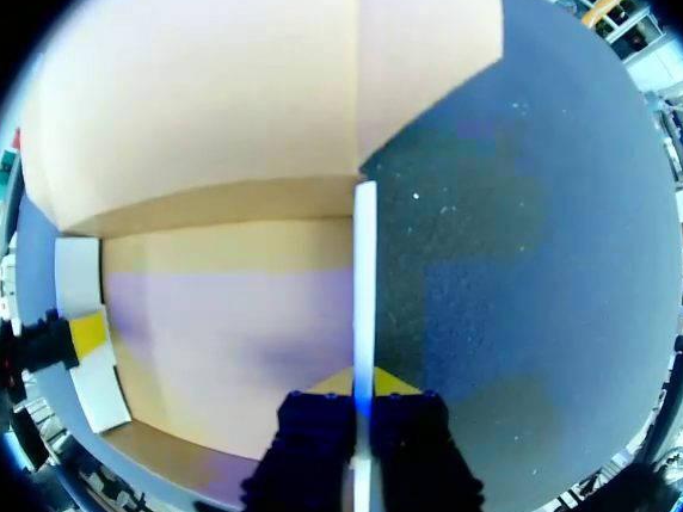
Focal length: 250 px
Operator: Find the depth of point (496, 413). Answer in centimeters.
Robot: 10.0 centimeters
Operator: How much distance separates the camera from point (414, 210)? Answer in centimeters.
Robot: 10.8 centimeters
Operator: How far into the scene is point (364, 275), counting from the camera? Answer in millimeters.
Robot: 70 millimeters
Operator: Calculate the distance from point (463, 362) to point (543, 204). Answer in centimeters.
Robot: 9.8 centimeters
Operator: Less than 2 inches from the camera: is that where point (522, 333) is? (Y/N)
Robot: N
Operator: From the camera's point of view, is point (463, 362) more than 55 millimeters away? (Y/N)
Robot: Y
